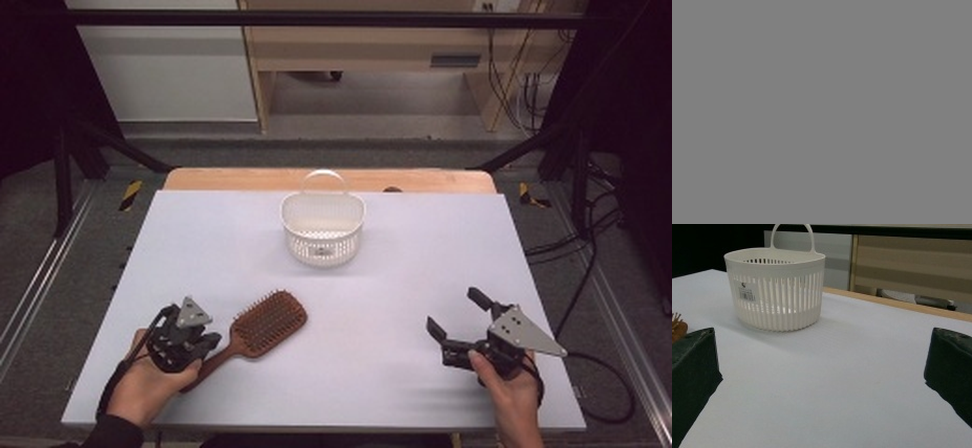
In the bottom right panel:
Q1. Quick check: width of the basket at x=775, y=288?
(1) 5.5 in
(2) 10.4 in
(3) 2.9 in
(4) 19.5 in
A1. 1

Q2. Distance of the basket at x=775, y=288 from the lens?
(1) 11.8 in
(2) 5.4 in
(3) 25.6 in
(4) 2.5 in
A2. 1

